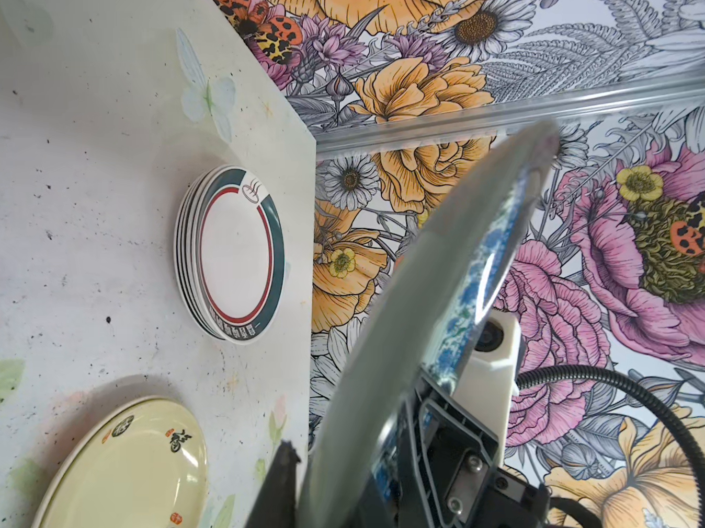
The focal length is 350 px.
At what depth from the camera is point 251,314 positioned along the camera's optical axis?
401mm

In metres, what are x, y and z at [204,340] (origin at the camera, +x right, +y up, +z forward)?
(-0.162, -0.076, 0.366)

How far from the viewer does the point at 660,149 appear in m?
0.625

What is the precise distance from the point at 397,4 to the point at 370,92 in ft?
0.584

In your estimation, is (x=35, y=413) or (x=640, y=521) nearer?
(x=35, y=413)

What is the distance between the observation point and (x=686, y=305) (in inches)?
23.37

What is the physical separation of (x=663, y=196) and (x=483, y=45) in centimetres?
37.6

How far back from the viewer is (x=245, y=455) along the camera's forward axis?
439 mm

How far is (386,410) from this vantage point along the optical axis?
0.075 m

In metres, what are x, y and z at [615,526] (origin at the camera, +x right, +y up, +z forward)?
(0.399, -0.376, 0.583)

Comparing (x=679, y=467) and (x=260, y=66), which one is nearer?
(x=260, y=66)

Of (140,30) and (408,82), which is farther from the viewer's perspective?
(408,82)

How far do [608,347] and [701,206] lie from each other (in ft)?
0.811

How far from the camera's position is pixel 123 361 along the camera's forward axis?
0.271 meters

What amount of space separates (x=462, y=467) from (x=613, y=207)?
62.2cm

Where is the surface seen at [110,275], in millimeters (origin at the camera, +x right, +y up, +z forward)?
(-192, -8, 262)

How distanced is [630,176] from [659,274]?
15.6 cm

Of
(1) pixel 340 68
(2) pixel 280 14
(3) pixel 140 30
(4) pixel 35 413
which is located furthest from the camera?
(1) pixel 340 68

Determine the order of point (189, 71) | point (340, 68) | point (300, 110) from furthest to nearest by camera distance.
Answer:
point (300, 110) → point (340, 68) → point (189, 71)

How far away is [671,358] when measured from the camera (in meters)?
0.590

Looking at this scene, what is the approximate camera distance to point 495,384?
21.6 cm

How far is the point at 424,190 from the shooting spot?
28.23 inches

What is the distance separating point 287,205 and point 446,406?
0.470 meters
